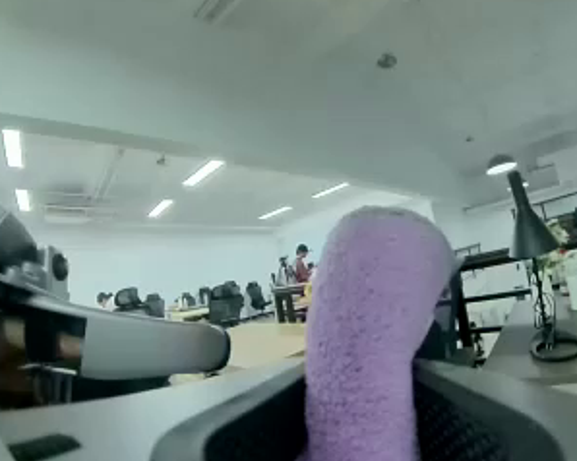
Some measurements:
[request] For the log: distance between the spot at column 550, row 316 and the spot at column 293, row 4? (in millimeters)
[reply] Around 3088 mm
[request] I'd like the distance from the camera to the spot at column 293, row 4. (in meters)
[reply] Around 2.370 m
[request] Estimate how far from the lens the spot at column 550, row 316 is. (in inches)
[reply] Around 24.1 in
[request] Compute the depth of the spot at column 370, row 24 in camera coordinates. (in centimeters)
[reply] Around 255.9 cm
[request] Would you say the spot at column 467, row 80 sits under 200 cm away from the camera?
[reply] No
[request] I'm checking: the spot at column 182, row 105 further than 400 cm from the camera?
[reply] No
